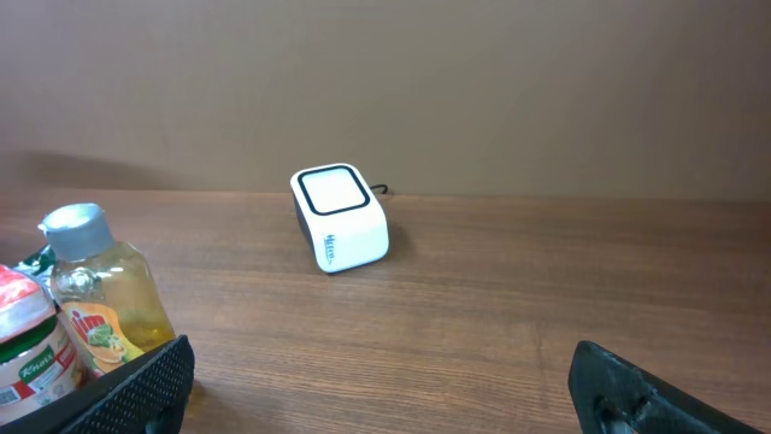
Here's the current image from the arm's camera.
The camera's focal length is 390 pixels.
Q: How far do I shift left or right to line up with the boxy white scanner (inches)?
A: 1.9 inches to the left
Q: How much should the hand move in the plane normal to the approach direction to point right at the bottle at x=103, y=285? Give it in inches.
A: 6.9 inches to the left / 2.7 inches down
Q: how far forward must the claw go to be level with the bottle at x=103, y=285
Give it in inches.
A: around 5.1 inches
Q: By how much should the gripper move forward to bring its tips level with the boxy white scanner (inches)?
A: around 12.9 inches
